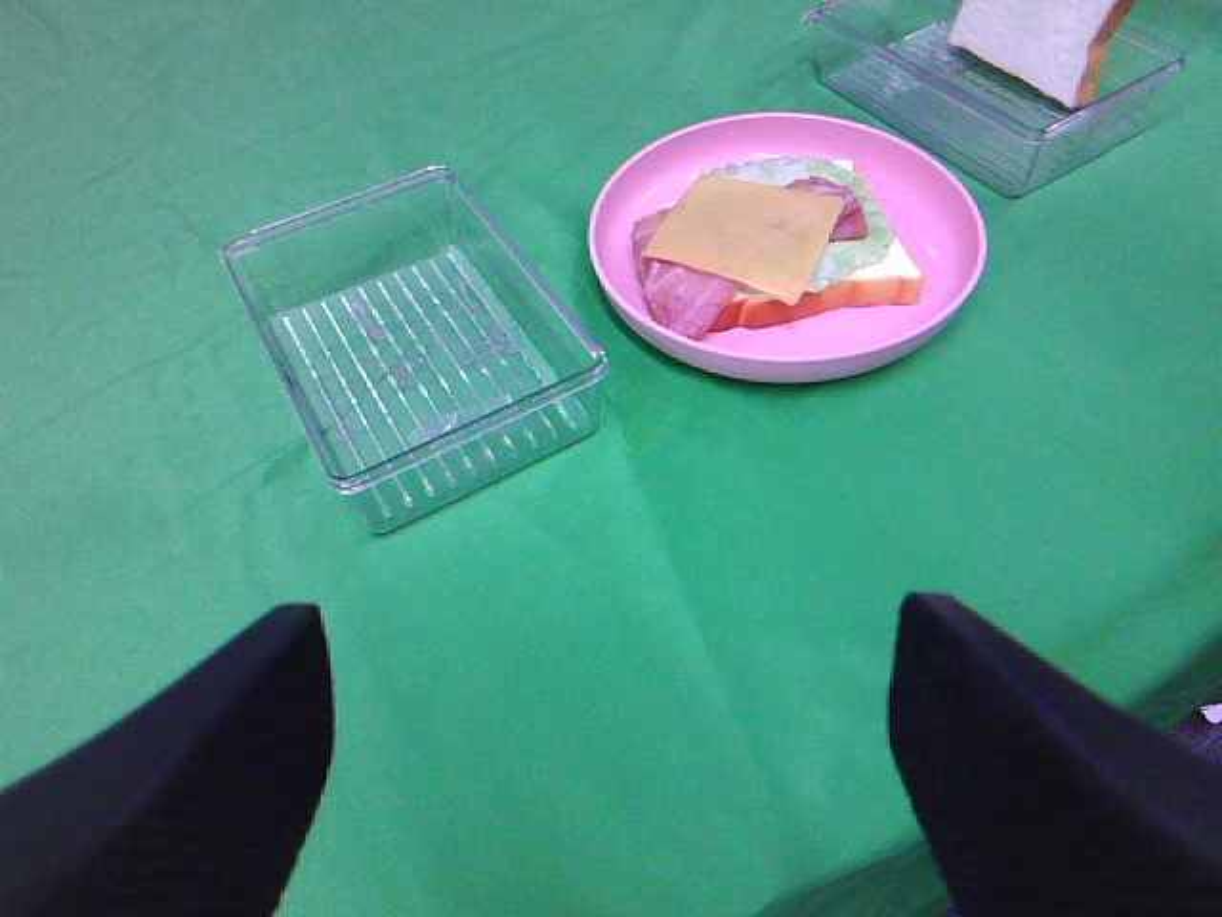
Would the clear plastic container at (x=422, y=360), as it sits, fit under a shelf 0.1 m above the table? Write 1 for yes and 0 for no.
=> 1
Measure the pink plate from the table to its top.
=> I'd say 0.031 m.
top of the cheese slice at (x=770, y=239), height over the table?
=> It reaches 0.032 m.
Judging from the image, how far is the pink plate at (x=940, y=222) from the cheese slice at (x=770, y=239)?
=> Somewhere around 0.102 m.
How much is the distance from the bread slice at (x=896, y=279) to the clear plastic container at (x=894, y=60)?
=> That's roughly 0.182 m.
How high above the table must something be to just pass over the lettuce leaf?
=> It reaches 0.029 m.
